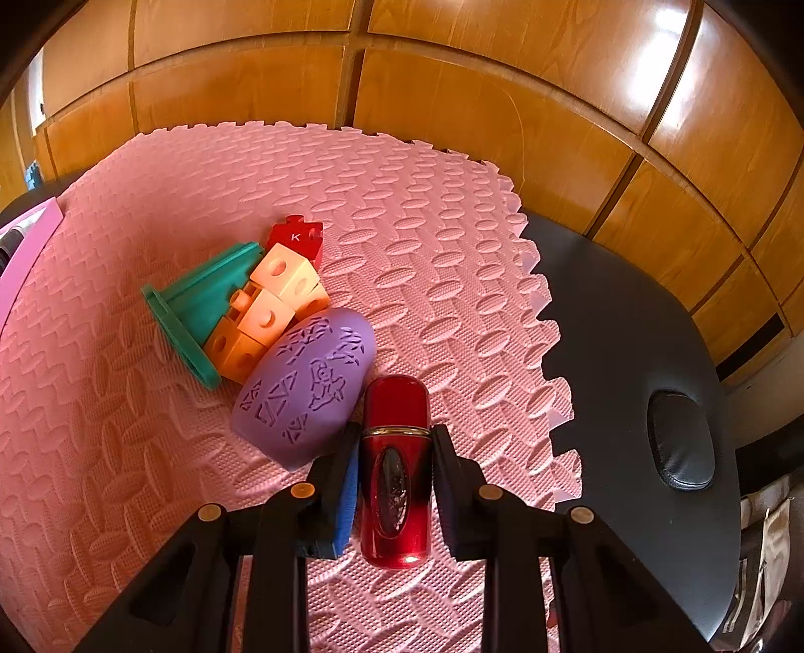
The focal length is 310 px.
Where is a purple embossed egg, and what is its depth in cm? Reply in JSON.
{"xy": [302, 391], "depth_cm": 10.4}
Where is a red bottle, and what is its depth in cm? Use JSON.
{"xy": [395, 443], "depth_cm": 10.4}
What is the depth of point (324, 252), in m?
0.182
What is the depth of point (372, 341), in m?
0.130
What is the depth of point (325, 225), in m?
0.196
